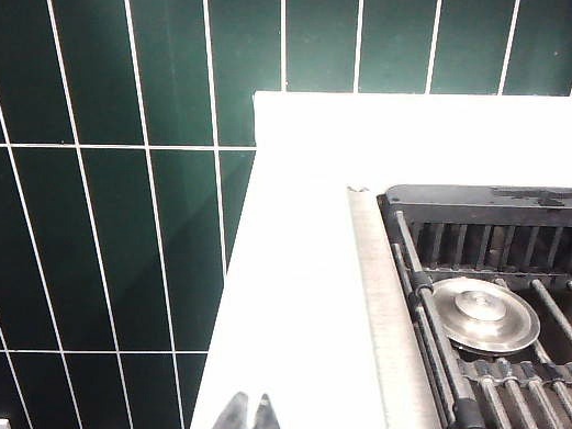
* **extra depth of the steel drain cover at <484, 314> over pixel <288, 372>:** 121mm
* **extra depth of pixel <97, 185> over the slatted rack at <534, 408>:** 268mm
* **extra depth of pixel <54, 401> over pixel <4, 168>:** 165mm
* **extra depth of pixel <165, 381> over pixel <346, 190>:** 287mm
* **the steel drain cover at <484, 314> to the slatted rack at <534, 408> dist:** 70mm
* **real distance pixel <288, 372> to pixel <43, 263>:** 508mm
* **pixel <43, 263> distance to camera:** 650mm
